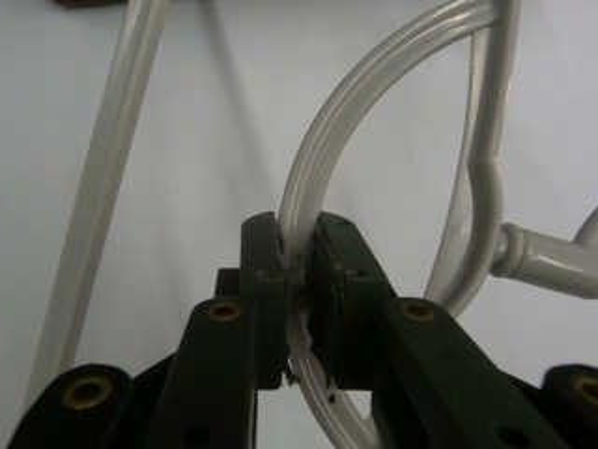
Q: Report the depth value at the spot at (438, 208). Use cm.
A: I'd estimate 26.3 centimetres.
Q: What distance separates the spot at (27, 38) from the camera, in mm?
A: Its depth is about 238 millimetres.
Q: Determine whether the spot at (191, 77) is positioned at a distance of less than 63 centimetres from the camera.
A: yes
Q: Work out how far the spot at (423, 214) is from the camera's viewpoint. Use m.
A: 0.260 metres from the camera.
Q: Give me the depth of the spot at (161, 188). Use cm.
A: About 23.0 centimetres.
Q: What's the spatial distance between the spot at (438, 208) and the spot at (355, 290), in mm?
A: It's about 205 millimetres.
